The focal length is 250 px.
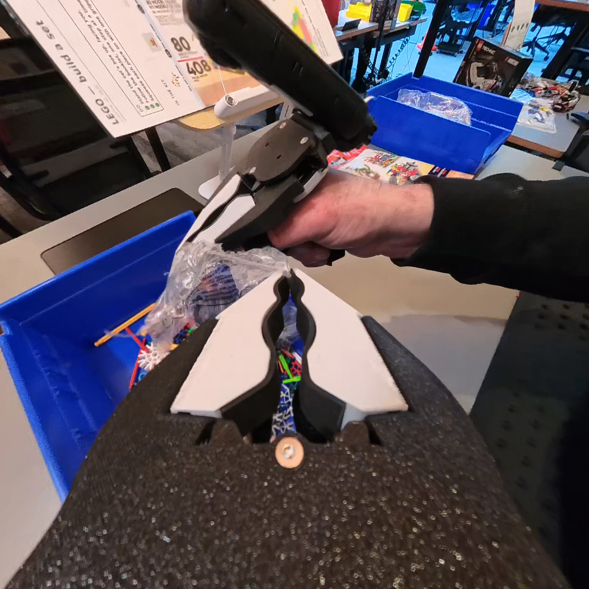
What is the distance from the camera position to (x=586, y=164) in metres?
1.484

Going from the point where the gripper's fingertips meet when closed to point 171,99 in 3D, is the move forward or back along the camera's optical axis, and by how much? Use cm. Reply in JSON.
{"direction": "forward", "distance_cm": 14.6}

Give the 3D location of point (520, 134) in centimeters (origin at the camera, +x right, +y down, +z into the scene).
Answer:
(124.5, -88.3, 136.1)

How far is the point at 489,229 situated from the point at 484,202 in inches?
0.81

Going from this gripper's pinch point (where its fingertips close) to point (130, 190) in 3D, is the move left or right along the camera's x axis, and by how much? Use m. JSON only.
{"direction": "left", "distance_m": 0.328}

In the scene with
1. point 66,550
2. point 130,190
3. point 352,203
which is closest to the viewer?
point 66,550

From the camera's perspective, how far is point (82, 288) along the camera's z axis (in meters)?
0.268

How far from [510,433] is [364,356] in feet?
0.974

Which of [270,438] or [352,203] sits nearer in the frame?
[352,203]

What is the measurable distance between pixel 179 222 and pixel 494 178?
324mm

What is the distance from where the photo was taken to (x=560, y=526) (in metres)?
0.216

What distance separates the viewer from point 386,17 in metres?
2.351

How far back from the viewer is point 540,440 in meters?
0.253

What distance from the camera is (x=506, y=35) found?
1.483 meters

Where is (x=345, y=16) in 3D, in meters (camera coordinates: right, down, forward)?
(0.497, -2.704, 2.405)

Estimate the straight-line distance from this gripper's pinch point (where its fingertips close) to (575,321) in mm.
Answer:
423

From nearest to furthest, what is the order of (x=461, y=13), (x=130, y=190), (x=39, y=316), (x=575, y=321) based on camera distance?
(x=39, y=316) → (x=575, y=321) → (x=130, y=190) → (x=461, y=13)

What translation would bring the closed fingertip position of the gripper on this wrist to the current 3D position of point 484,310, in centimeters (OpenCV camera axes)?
(27.9, 3.9, 21.1)

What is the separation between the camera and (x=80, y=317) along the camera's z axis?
283 mm

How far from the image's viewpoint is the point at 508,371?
0.974 ft

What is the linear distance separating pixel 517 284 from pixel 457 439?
0.785ft

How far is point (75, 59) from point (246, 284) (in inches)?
12.35

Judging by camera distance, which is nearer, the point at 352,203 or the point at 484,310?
the point at 352,203

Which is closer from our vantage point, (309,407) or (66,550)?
(66,550)

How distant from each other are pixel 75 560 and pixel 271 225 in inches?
6.13

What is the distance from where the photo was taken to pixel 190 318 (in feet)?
0.594

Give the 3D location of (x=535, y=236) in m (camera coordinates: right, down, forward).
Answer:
(0.186, -0.045, 0.191)
